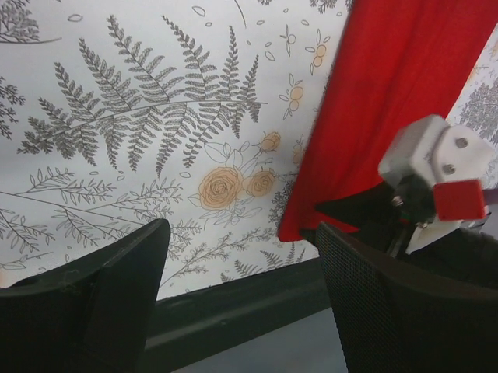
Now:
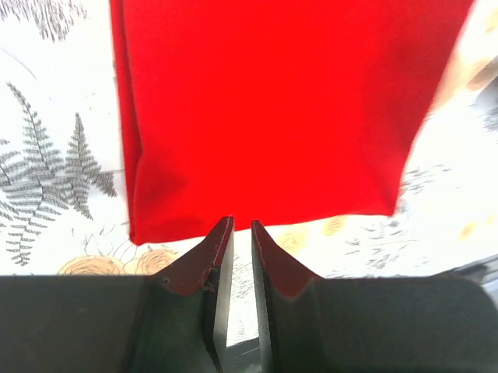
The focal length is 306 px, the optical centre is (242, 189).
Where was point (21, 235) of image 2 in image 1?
[195, 142]
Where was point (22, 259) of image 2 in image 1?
[189, 161]
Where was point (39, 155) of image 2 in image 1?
[227, 82]
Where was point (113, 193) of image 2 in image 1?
[256, 120]
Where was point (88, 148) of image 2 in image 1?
[254, 82]
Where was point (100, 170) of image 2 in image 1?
[255, 100]
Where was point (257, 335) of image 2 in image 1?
[298, 261]
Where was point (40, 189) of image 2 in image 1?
[218, 107]
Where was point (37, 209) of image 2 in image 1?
[212, 123]
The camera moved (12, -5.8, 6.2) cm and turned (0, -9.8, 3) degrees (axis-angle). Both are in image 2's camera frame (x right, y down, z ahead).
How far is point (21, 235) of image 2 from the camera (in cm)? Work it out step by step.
Same point in image 1: (195, 142)
Lens distortion: small
Corrected for the turn = (195, 142) rotated by (0, 9.8, -3) degrees = (245, 144)
Shift in x = 245 - 21 = 224 px
Pixels from centre = 245 - 242 = 3 px
Depth = (focal length × move right - pixels from centre × move ahead) / shift = (306 × 12 - 3 × 6.2) / 224 = (3672 - 18.6) / 224 = 3653.4 / 224 = 16.3 cm
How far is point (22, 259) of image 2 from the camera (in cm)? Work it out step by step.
Same point in image 1: (189, 161)
Lens distortion: small
Corrected for the turn = (189, 161) rotated by (0, 9.8, -3) degrees = (240, 163)
Shift in x = 240 - 22 = 218 px
Pixels from centre = 240 - 242 = -2 px
Depth = (focal length × move right - pixels from centre × move ahead) / shift = (306 × 12 - (-2) × 6.2) / 218 = (3672 - (-12.4)) / 218 = 3684.4 / 218 = 16.9 cm
